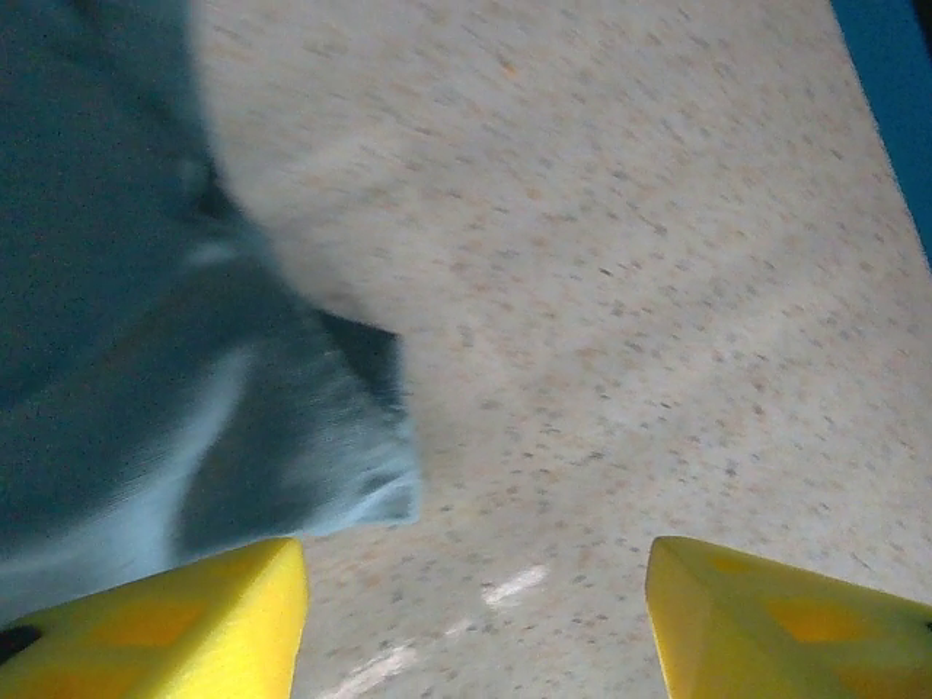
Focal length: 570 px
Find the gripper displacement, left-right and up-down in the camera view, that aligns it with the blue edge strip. 7.0 inches right, then 3.6 inches up
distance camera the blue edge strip 9.7 inches
